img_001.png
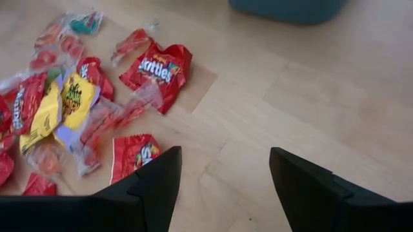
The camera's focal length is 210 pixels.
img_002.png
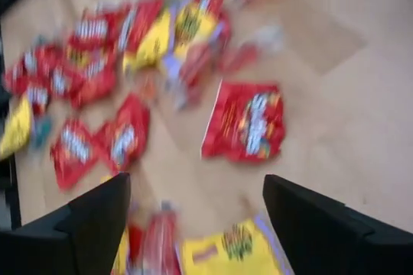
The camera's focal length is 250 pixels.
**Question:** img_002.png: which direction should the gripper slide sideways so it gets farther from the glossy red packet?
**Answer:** Right

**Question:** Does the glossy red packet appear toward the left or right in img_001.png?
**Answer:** Left

